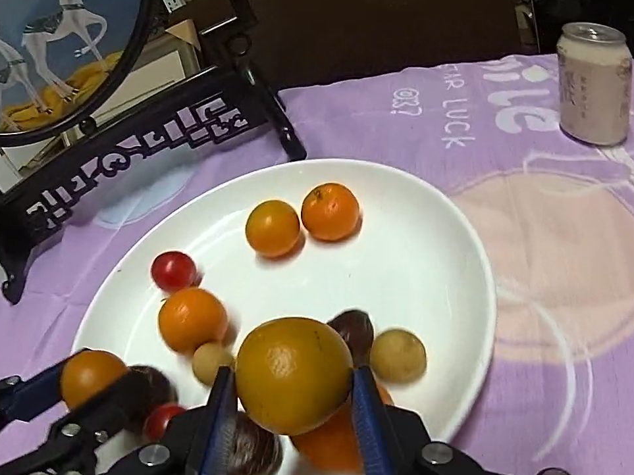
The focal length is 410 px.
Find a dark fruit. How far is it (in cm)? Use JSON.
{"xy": [352, 325], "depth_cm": 18.1}
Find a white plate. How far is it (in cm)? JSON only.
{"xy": [414, 266], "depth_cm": 22.9}
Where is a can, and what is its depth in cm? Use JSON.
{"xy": [593, 52], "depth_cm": 20.1}
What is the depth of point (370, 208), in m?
0.266
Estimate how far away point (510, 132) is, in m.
0.296
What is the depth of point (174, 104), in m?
0.380
